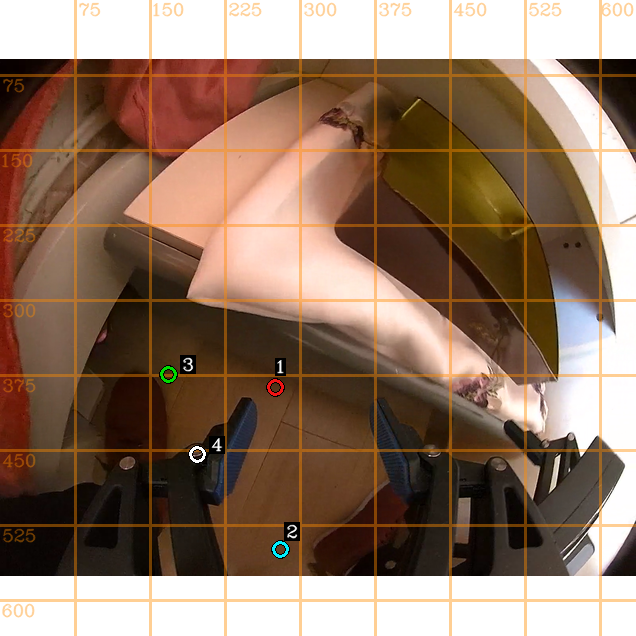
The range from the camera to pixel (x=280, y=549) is 38.3 cm.
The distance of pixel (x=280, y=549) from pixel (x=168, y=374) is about 35.8 cm.
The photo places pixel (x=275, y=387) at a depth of 43.2 cm.
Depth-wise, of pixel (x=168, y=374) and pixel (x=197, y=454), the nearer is pixel (x=197, y=454).
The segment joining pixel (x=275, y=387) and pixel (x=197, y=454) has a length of 36.6 cm.
